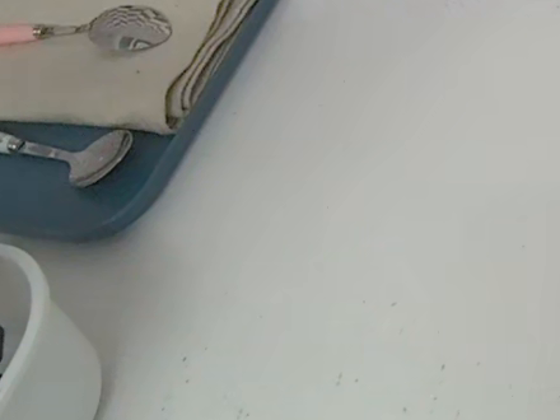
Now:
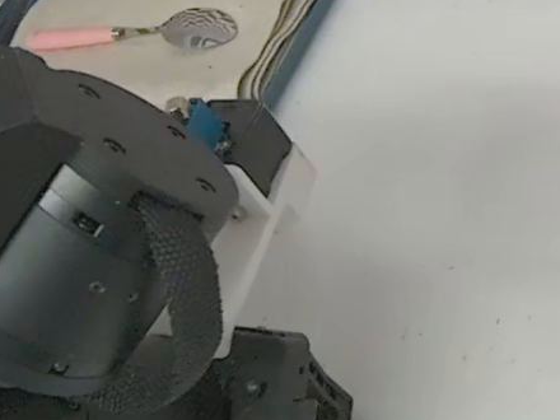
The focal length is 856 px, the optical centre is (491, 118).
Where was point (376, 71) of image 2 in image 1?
[319, 80]
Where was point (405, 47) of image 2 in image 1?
[353, 54]
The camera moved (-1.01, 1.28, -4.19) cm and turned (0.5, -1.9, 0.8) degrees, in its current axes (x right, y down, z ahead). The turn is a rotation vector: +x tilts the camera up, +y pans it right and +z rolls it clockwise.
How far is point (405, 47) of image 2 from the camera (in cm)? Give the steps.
Match in image 1: (353, 54)
Lens distortion: small
Without the rotation = (353, 54) rotated by (-0.5, 1.9, -0.8) degrees = (381, 64)
Shift in x = 381 - 405 = -24 px
Pixels from centre = 381 - 491 = -110 px
Depth = (focal length * move right - pixels from centre * move ahead) / shift = (856 * (-1.01) - (-110) * (-4.19)) / (-24) = (-864.56 - 460.9) / (-24) = -1325.46 / (-24) = 55.2 cm
